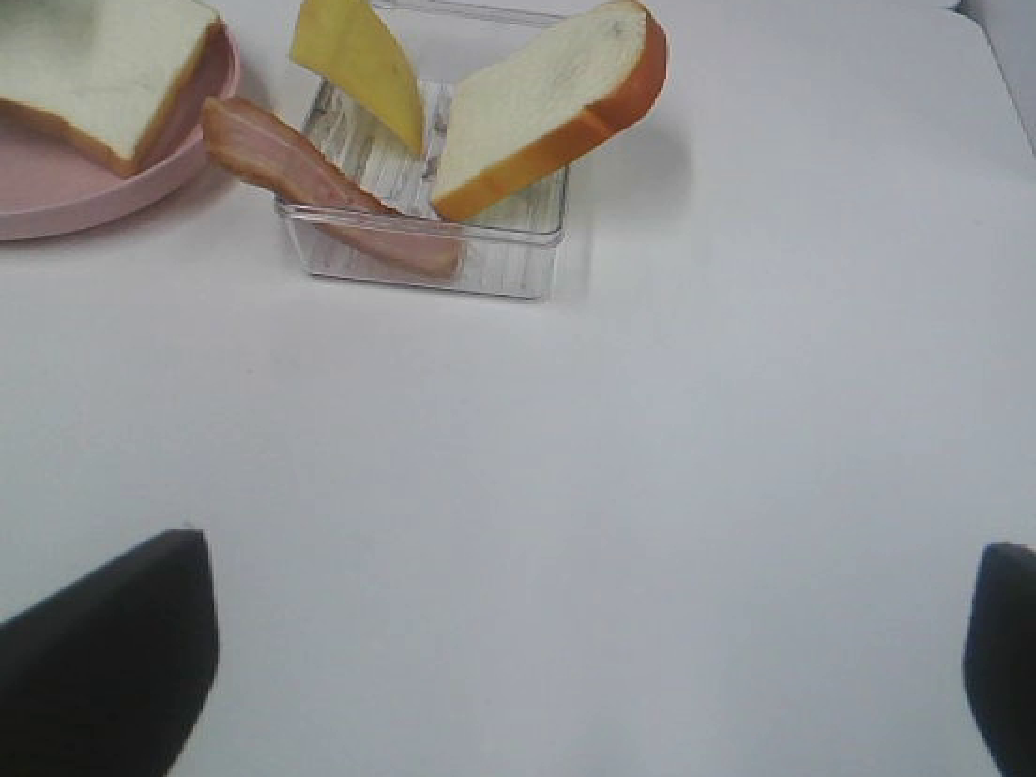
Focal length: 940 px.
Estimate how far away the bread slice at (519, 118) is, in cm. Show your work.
Physical size ≈ 13.0 cm
Opposite edges: (438, 168), (663, 32)
Size in pixels = √((663 − 438)² + (168 − 32)²) = 263 px
Distance from the camera = focal length × physical size ÷ size in pixels = 940 × 13.0 ÷ 263 = 46.5 cm
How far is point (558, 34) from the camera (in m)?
0.49
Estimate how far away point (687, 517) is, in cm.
39.0
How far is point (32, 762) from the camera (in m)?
0.08
